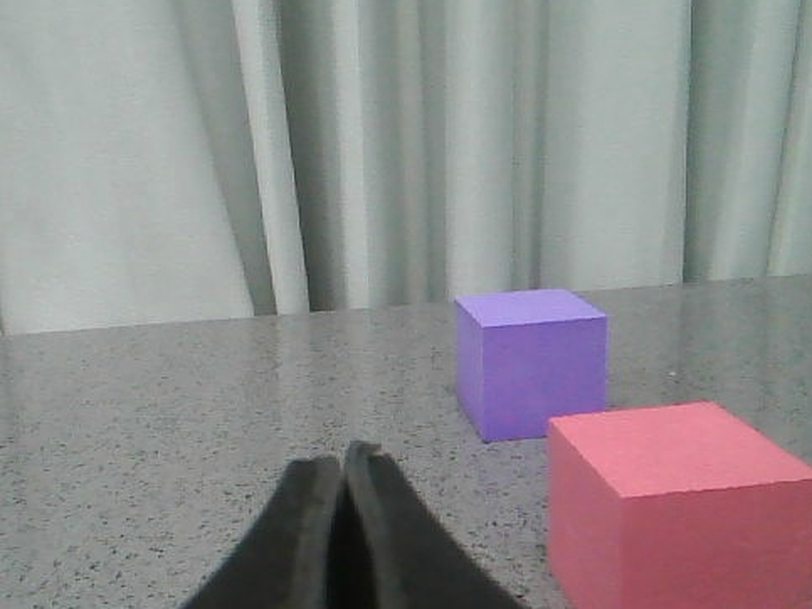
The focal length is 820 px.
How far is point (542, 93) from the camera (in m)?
0.67
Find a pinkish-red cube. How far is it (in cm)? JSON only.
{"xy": [685, 520], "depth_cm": 23.5}
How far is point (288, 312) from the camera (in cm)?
67.2
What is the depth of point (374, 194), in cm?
65.7
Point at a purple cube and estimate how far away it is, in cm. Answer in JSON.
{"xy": [532, 349], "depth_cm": 39.5}
